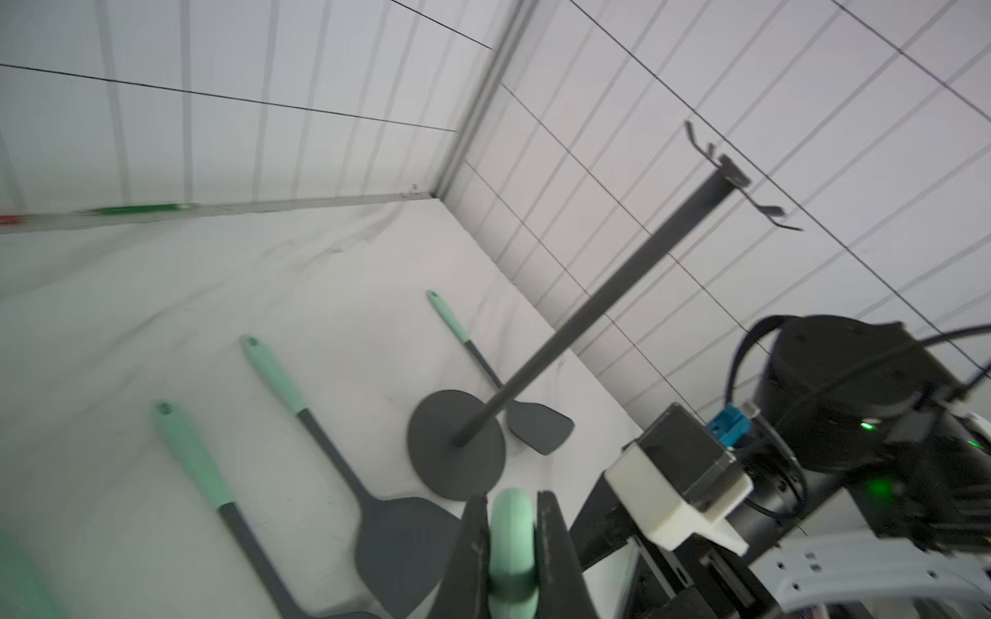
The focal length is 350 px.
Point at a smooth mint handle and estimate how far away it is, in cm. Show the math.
Location: (180, 433)
Opposite edges: (162, 402), (220, 506)
Size in the image = √((220 − 162)² + (506 − 402)²) = 119 px
Physical size ≈ 10.5 cm
Distance = focal length × physical size / size in the image = 350 × 10.5 / 119 = 30.9 cm
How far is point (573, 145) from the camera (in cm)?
64.1
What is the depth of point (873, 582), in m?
0.33
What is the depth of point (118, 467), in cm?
27.6
